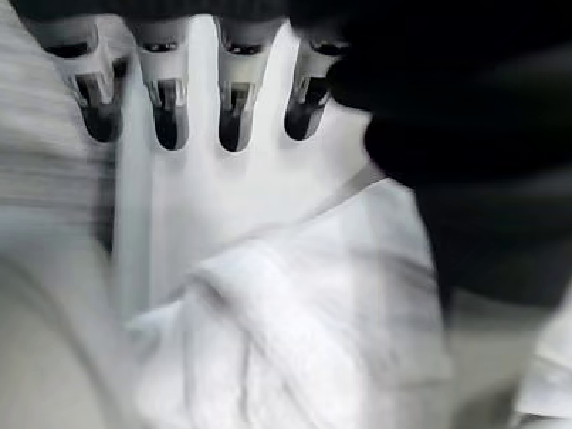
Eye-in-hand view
pixel (261, 402) vs pixel (50, 179), which is further away
pixel (50, 179)
pixel (9, 127) vs pixel (415, 111), which is further away
pixel (9, 127)
Give an estimate of the distance between pixel (9, 127) and pixel (398, 411). Give it in inches.
22.4
how far pixel (261, 402) from pixel (50, 179)
Give it in inches.
18.6
If I'm looking through this camera, how far away is pixel (398, 411)? Give it in inches.
11.8
